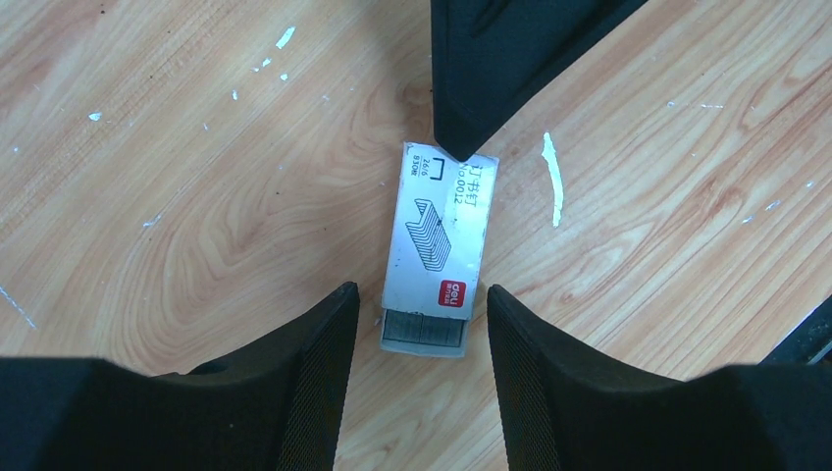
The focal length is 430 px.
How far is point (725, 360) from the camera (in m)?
0.164
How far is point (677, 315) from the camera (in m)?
0.161
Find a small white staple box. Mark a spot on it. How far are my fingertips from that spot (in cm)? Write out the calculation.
Where the fingertips would meet: pixel (421, 292), depth ≈ 14.9 cm
Small white staple box: pixel (445, 186), depth ≈ 13.6 cm
Ahead = object depth − fingertip depth = 13.6 − 14.9 = -1.3 cm
Right of the fingertips ≈ 0.8 cm
Down from the fingertips ≈ -3.5 cm
Distance = √(ahead² + right² + down²) = √((-1.3)² + 0.8² + (-3.5)²) = 3.8 cm
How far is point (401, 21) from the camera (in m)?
0.147
